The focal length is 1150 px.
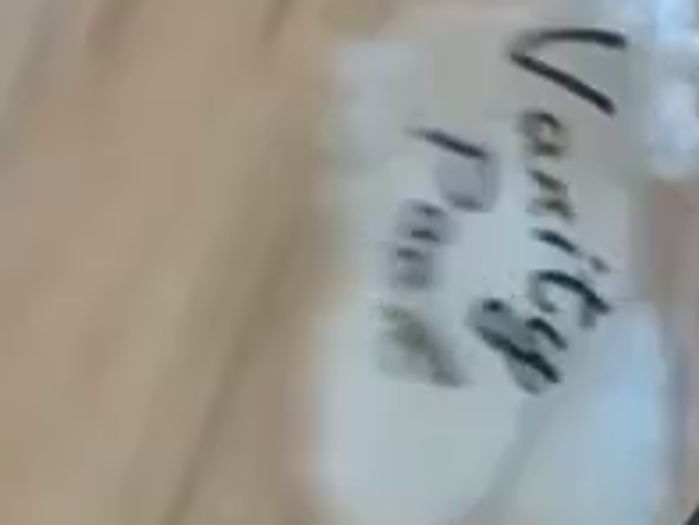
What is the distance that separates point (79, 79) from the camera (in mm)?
216

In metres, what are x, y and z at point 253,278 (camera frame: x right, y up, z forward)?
(-0.014, -0.003, 0.200)

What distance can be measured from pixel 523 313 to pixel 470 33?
50 millimetres

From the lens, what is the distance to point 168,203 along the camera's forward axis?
0.206m

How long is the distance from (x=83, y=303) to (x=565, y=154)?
83mm

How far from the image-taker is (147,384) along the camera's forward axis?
0.655ft

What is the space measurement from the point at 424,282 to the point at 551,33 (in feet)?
0.158

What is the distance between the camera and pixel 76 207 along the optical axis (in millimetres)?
210

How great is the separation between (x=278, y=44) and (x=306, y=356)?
5.4cm

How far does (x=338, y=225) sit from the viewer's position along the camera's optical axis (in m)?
0.198

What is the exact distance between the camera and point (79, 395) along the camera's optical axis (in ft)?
0.663

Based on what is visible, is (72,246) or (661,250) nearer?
(661,250)

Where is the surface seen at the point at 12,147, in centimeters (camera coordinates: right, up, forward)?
(-5.4, 1.9, 21.5)

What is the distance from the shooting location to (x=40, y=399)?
0.667 feet

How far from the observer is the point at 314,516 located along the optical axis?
7.39 inches

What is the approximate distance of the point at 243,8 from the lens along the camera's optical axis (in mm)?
212

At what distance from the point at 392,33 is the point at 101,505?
0.091 metres

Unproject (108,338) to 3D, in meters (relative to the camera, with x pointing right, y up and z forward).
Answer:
(-0.037, -0.013, 0.203)

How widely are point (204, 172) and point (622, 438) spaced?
8.3 cm
